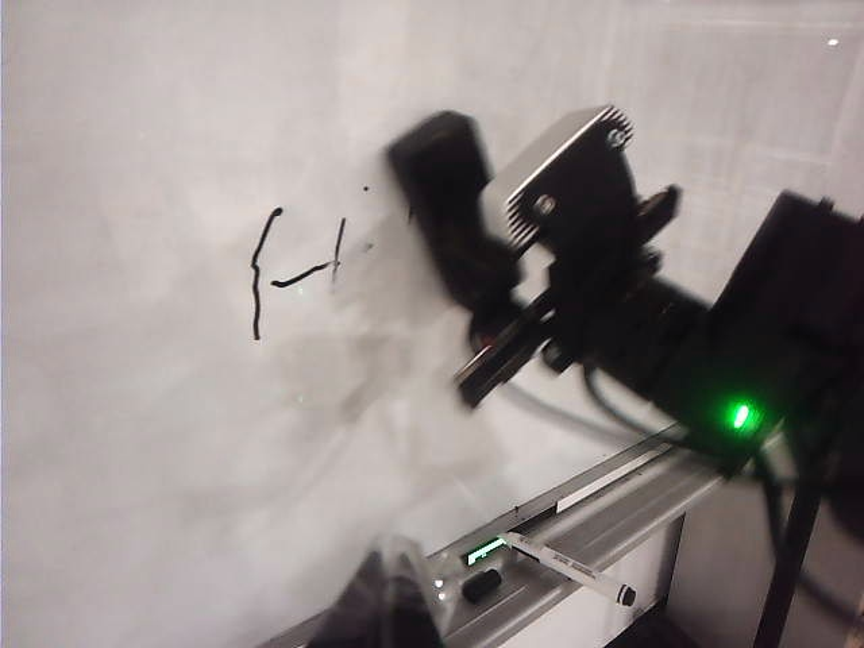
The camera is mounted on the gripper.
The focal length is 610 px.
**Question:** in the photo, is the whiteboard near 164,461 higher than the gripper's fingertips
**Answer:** Yes.

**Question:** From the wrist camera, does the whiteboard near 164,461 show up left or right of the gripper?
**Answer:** Going by the photo, left.

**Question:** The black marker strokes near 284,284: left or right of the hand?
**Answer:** Left for the black marker strokes near 284,284.

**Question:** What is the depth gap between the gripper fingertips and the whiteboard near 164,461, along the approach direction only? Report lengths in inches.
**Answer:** Still 7 inches.

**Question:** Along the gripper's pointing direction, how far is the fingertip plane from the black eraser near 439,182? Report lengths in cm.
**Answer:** 29 centimetres.

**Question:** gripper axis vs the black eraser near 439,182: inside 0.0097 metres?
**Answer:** No

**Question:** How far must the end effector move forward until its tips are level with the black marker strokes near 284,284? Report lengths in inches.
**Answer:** That'd be 10 inches.

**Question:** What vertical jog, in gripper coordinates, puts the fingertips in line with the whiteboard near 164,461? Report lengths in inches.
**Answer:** It's 6 inches down.

